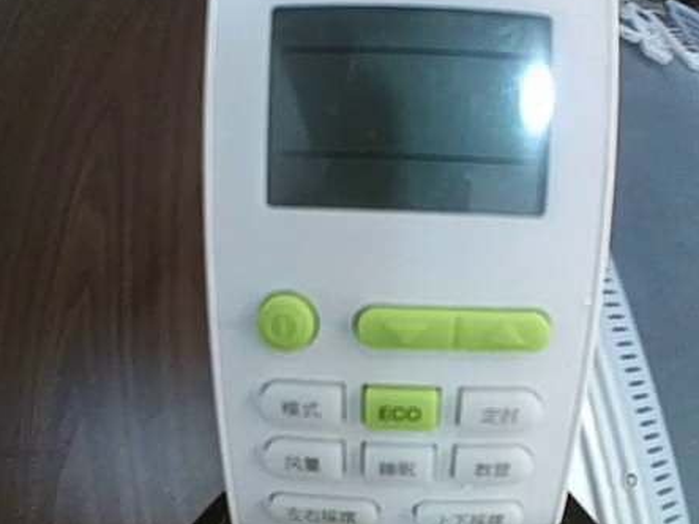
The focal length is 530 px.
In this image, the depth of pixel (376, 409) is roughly seven centimetres.
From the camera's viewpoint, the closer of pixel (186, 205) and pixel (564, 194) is pixel (564, 194).
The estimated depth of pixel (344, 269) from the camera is seven centimetres.
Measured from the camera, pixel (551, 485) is seven centimetres away.
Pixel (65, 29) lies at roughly thirty-nine centimetres from the camera.
